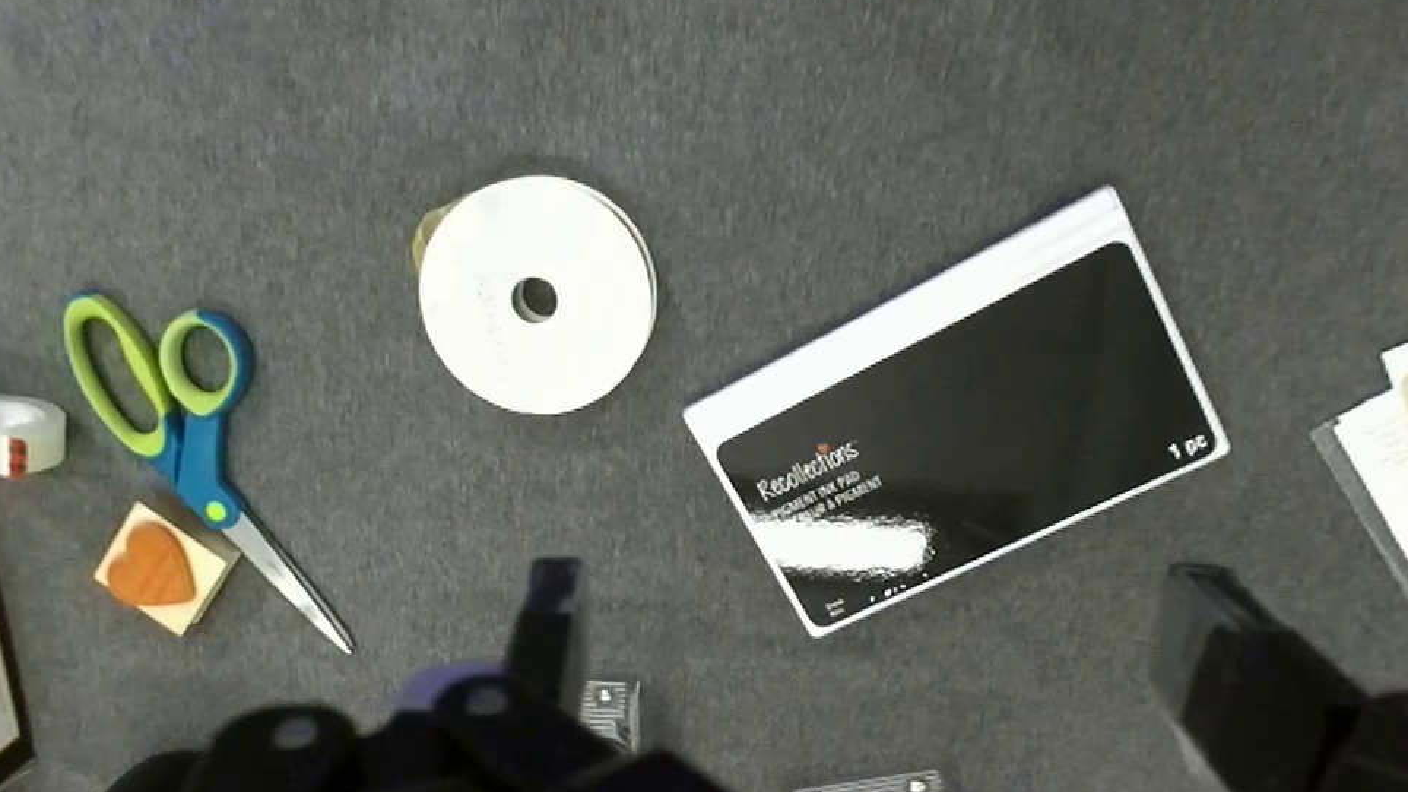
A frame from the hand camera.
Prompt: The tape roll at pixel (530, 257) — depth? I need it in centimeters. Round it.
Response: 45 cm

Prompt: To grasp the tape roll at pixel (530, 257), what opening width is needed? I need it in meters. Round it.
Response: 0.10 m

